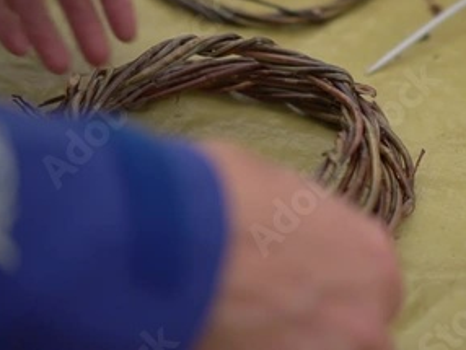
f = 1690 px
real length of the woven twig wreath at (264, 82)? about 24.0 cm
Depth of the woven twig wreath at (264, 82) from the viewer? about 103.5 cm
